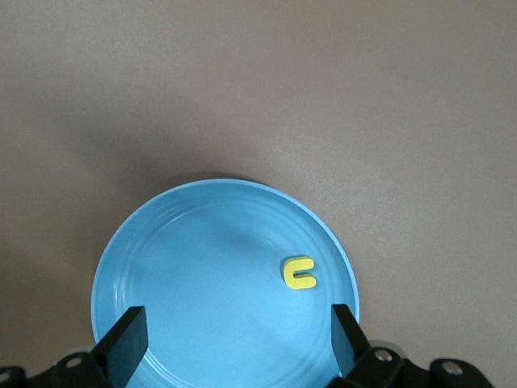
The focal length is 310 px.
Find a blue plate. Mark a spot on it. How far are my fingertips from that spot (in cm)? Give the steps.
Where the fingertips would meet: pixel (239, 309), depth ~ 16.4 cm
Blue plate: pixel (198, 256), depth ~ 24.6 cm
Forward = object depth - fingertip depth = 24.6 - 16.4 = 8.2 cm
Right of the fingertips ~ -3.8 cm
Down from the fingertips ~ -1.1 cm
Distance = sqrt(forward**2 + right**2 + down**2) = sqrt(8.2**2 + (-3.8)**2 + (-1.1)**2) = 9.1 cm
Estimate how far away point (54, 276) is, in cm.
25.4
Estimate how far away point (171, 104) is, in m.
0.245
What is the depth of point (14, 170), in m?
0.250
